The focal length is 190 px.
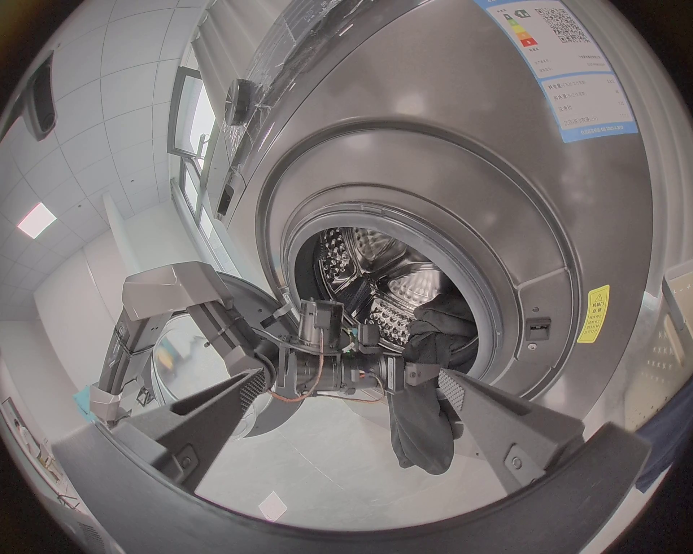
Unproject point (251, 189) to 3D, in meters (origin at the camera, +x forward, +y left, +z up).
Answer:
(0.235, 0.136, 0.123)

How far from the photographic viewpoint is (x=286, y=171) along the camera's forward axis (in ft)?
0.610

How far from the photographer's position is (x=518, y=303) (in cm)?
11.6

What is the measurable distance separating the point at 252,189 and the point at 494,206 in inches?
10.84

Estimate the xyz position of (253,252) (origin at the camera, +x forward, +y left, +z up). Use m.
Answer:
(0.349, 0.187, 0.048)

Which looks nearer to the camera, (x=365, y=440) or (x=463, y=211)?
(x=463, y=211)

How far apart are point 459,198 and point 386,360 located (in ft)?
0.655

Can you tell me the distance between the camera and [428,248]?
139mm

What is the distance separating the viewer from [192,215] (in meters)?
2.780

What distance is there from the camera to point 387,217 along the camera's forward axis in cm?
14.8

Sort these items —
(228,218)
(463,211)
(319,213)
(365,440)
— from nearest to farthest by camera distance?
1. (463,211)
2. (319,213)
3. (228,218)
4. (365,440)

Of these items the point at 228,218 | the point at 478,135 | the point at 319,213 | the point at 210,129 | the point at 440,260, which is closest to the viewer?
the point at 478,135

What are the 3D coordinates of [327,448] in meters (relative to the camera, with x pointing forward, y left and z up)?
(0.490, 0.066, -0.583)

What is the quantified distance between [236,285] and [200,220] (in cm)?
357.8

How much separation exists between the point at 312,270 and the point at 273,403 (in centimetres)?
32.8

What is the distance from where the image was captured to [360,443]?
1.554 feet

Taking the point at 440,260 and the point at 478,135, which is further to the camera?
the point at 440,260

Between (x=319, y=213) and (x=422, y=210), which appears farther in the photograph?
(x=319, y=213)

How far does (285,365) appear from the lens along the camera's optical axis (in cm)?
19.7

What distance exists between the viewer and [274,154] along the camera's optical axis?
0.174m

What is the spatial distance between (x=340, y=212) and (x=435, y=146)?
0.331ft

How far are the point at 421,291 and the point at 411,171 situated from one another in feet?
1.452

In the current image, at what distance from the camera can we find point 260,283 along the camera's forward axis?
1.365 ft
